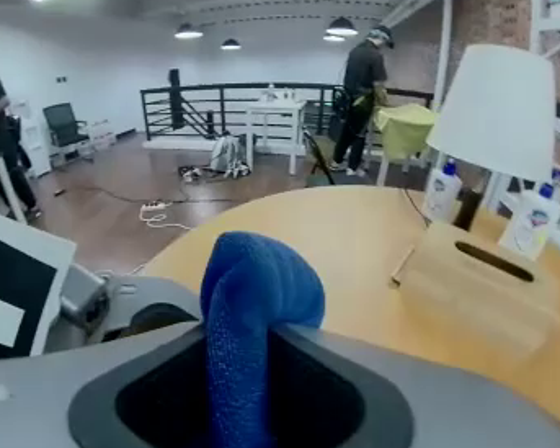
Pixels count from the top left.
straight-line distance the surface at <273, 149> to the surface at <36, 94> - 3.8m
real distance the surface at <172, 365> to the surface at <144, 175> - 3.1m
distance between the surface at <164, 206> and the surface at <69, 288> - 2.2m
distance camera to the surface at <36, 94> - 2.4m
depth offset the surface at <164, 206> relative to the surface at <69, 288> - 2.0m
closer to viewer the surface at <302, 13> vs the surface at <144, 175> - the surface at <144, 175>
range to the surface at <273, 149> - 3.2m
